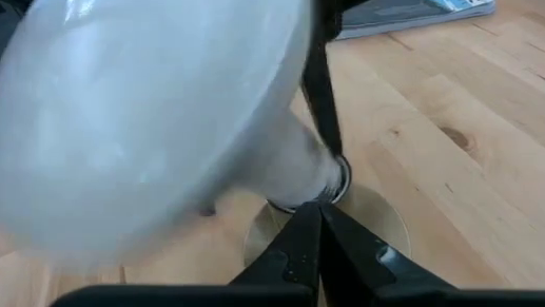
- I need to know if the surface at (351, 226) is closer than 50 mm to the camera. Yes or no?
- No.
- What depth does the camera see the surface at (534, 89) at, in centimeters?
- Approx. 25.7 cm.
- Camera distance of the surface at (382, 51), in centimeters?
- Approx. 33.8 cm.
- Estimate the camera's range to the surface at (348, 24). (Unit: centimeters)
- Approx. 37.3 cm.
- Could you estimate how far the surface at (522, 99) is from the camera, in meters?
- Approx. 0.253 m.
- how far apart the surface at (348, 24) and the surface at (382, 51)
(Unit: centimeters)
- Approx. 5.8 cm.
